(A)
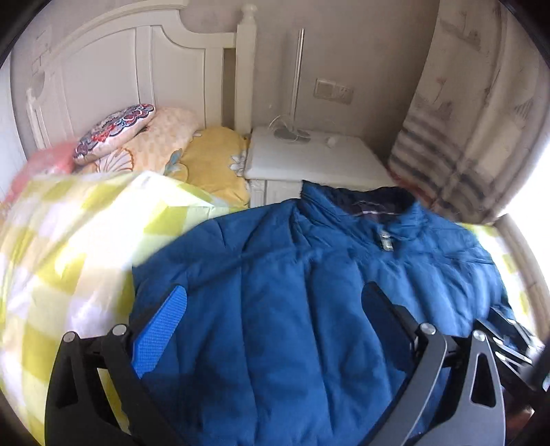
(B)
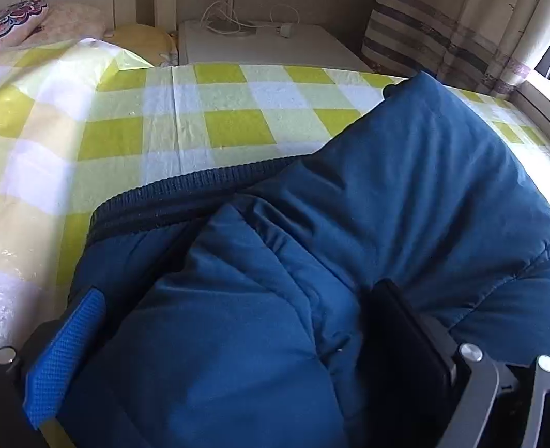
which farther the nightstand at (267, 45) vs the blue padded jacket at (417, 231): The nightstand
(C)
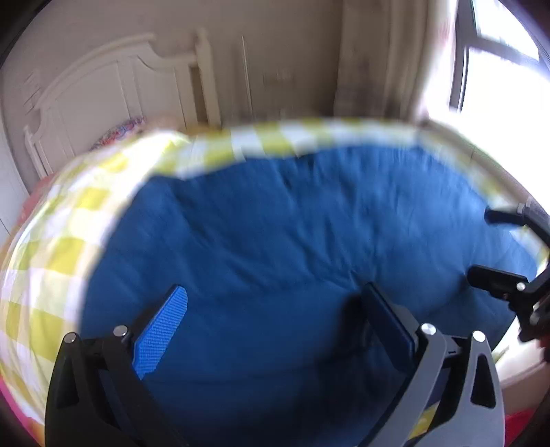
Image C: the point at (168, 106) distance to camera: 921 millimeters
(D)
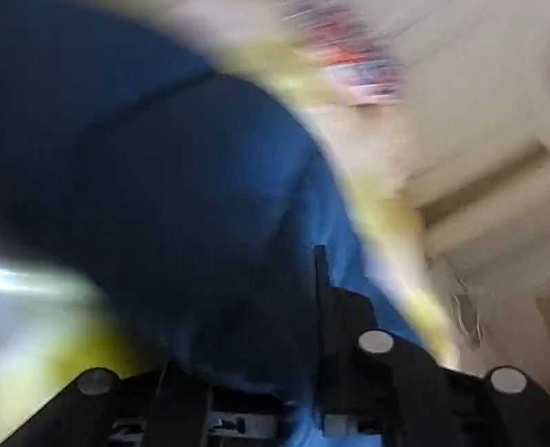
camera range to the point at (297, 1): 705 millimeters
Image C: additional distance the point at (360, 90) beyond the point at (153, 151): 385 millimeters
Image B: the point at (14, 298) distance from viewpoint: 135 millimeters
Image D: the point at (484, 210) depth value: 936 millimeters
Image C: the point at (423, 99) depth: 450 millimeters
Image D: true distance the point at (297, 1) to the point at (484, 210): 647 millimeters
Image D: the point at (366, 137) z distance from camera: 770 millimeters
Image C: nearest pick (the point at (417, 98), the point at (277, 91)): The point at (417, 98)
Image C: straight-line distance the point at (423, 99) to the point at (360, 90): 400 millimeters
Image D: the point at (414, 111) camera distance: 963 millimeters
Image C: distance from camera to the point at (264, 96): 1025 millimeters
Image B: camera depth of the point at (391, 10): 738 millimeters
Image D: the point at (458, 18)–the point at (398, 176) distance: 414 millimeters
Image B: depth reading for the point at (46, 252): 166 millimeters
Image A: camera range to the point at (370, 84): 714 millimeters
